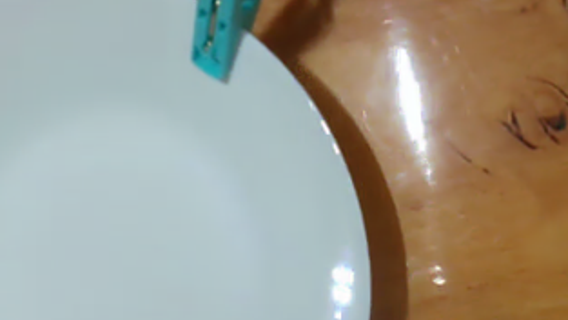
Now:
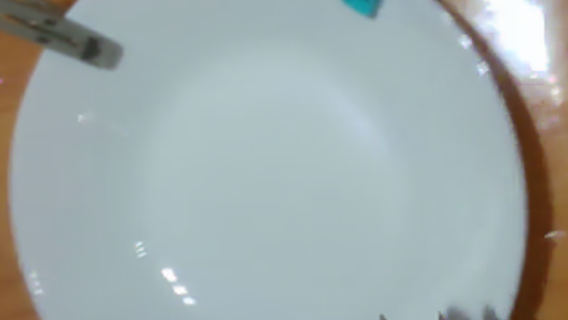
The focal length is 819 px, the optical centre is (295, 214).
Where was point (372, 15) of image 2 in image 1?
[224, 79]
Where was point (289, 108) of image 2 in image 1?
[138, 171]
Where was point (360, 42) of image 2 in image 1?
[211, 105]
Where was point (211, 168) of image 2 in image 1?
[52, 233]
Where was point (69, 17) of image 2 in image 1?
out of view
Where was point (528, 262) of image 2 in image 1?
out of view
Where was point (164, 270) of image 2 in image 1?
out of view
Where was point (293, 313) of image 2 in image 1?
out of view
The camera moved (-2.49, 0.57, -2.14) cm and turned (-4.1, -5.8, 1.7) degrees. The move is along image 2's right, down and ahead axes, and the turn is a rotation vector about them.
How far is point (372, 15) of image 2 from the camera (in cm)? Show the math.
Match in image 1: (224, 79)
Lens distortion: small
Corrected for the turn = (224, 79) rotated by (4.1, 5.8, -1.7) degrees = (302, 20)
Disparity in x = 302 - 372 = -70 px
Pixels from centre = 302 - 295 = 7 px
Depth = (focal length · move right - pixels from centre · move ahead) / disparity = (819 · (-2.49) - 7 · (-2.14)) / (-70) = (-2039.31 - (-14.98)) / (-70) = -2024.33 / (-70) = 28.9 cm
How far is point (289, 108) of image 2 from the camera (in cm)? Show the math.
Match in image 1: (138, 171)
Lens distortion: small
Corrected for the turn = (138, 171) rotated by (4.1, 5.8, -1.7) degrees = (220, 116)
Disparity in x = 220 - 289 = -69 px
Pixels from centre = 220 - 295 = -75 px
Depth = (focal length · move right - pixels from centre · move ahead) / disparity = (819 · (-2.49) - (-75) · (-2.14)) / (-69) = (-2039.31 - 160.5) / (-69) = -2199.81 / (-69) = 31.9 cm
